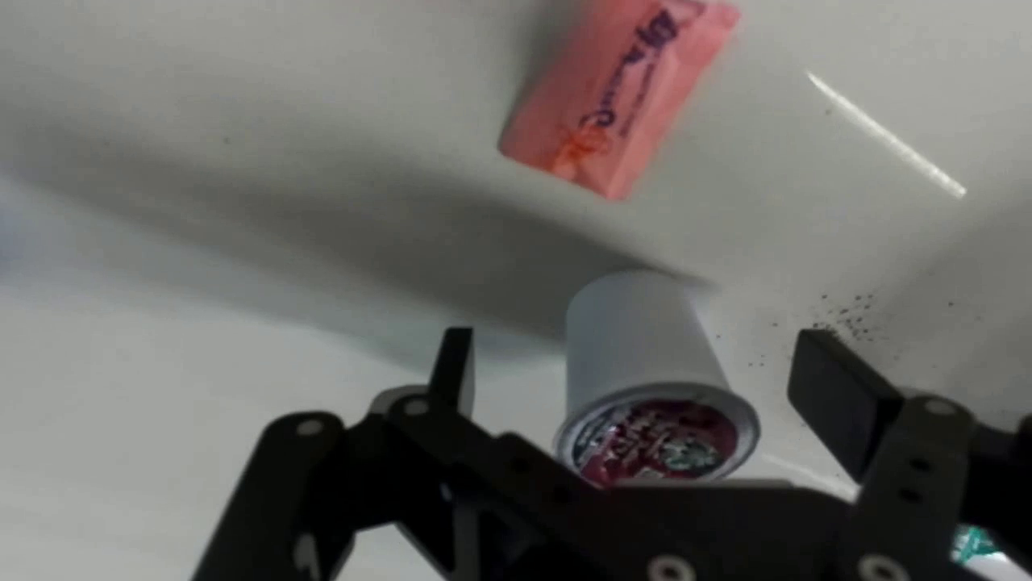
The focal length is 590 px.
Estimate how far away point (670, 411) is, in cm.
13.5
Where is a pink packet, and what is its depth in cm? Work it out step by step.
Pixel: (621, 100)
Edge pixels: (564, 44), (675, 117)
Apparent size = √((675 - 564)² + (117 - 44)²) = 133 px
Physical size ≈ 2.8 cm
Depth = focal length × physical size / apparent size = 590 × 2.8 / 133 = 12.4 cm
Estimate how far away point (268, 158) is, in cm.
13.5
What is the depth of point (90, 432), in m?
0.207
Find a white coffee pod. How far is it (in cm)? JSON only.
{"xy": [641, 343], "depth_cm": 14.1}
